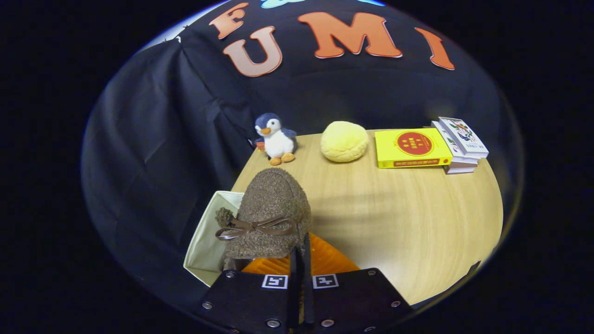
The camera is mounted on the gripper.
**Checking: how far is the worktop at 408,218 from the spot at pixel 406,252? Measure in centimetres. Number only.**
10.7

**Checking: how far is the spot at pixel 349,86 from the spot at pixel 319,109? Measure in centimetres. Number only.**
20.3

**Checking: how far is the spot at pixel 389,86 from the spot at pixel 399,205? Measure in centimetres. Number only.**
53.9

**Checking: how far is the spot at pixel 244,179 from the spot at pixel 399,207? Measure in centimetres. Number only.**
58.0

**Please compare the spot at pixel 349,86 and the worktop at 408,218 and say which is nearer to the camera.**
worktop at 408,218

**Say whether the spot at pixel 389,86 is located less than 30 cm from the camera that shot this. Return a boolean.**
False

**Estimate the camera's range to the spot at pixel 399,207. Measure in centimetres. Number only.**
34.3

